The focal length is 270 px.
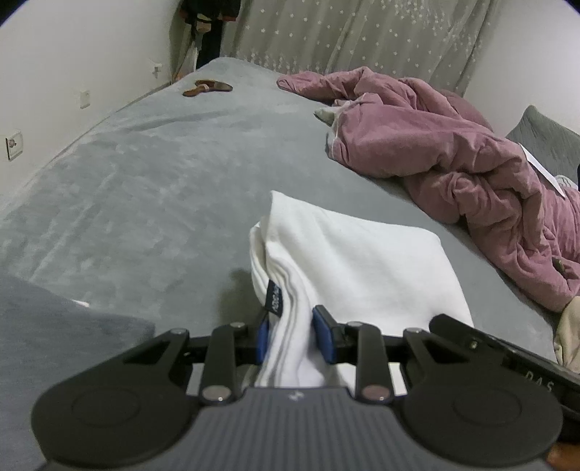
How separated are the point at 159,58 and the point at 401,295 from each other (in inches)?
90.39

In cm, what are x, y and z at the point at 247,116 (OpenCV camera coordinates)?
(-12.0, -32.1, 58.6)

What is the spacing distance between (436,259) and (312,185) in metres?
0.271

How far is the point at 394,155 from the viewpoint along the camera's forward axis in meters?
0.484

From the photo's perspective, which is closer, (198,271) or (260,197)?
(198,271)

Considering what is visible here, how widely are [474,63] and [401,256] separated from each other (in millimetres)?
3071

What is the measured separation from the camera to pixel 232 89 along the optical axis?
774 mm

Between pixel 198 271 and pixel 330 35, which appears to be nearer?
pixel 198 271

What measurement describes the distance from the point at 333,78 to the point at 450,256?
80.9 centimetres

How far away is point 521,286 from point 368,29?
2.358 metres

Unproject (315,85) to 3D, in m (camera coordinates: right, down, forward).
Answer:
(0.070, -0.636, 0.907)

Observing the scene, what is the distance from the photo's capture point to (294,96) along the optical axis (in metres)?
0.907

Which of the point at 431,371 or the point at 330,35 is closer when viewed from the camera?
the point at 431,371

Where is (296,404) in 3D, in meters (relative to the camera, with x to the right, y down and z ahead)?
(0.000, 0.036, 0.056)

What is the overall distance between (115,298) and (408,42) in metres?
2.742

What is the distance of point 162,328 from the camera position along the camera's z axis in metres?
0.195

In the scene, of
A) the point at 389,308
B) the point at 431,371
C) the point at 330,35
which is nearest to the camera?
the point at 431,371

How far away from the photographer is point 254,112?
634 millimetres

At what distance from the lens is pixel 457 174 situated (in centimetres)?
44.3

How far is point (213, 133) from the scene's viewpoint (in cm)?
46.0

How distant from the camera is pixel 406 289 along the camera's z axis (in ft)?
0.590

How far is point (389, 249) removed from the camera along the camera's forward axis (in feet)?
0.624

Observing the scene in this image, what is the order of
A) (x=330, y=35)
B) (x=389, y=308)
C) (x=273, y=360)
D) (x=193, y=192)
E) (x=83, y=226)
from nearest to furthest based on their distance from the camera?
(x=273, y=360) < (x=389, y=308) < (x=83, y=226) < (x=193, y=192) < (x=330, y=35)
